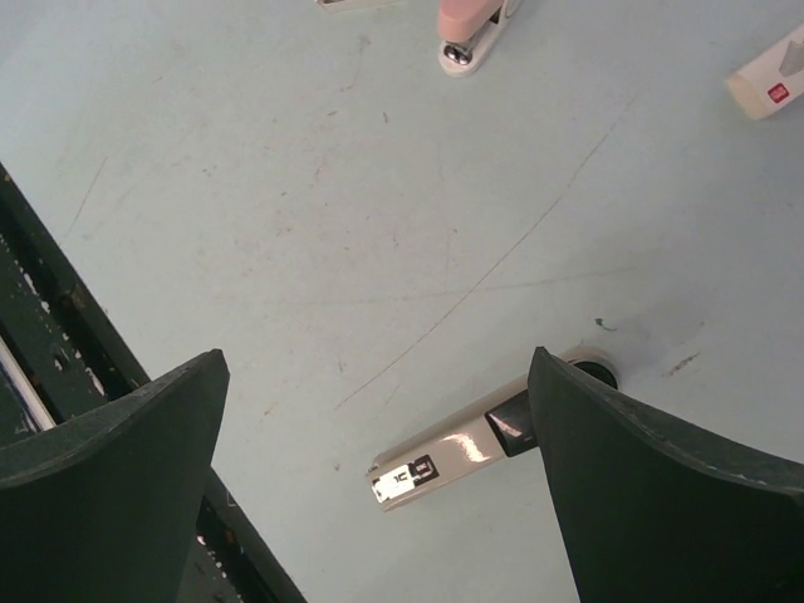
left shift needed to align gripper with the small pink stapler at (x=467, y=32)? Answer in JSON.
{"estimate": false}
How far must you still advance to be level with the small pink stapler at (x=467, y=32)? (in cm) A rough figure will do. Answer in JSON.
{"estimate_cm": 23}
